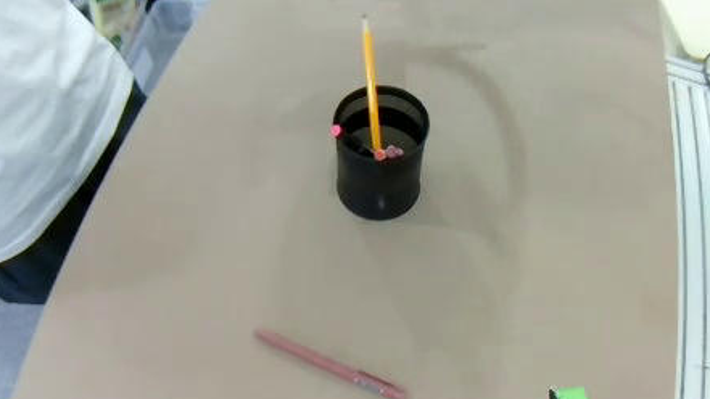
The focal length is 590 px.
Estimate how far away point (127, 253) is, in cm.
53.7
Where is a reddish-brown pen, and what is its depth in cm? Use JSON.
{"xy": [332, 364], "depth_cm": 49.3}
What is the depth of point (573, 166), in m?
0.60
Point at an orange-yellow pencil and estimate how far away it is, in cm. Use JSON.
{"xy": [371, 82], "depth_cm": 47.9}
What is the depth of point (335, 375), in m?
0.49
